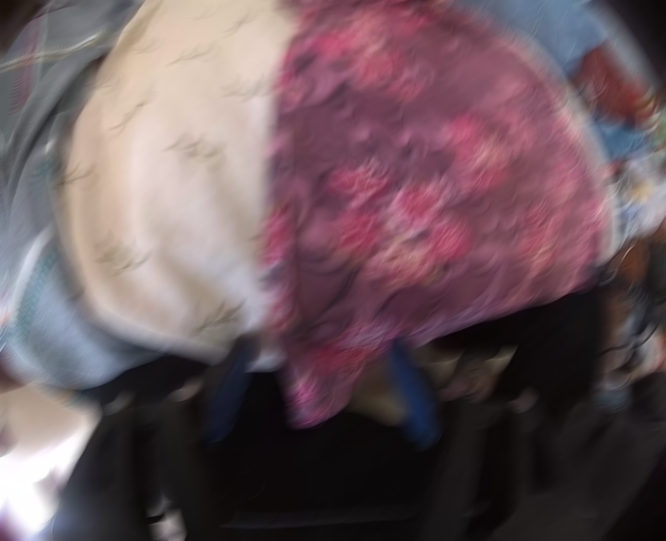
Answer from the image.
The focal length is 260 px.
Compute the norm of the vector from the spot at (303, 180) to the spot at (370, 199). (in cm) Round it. 3 cm
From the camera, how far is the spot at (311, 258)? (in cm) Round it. 9 cm
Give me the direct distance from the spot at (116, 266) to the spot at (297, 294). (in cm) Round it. 7 cm
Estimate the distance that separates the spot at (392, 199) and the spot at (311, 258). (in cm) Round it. 4 cm
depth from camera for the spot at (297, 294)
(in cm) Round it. 9 cm
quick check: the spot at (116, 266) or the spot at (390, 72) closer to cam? the spot at (116, 266)
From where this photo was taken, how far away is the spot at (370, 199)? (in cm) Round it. 10 cm
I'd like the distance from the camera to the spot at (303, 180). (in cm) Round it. 9 cm
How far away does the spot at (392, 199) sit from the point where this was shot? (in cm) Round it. 10 cm
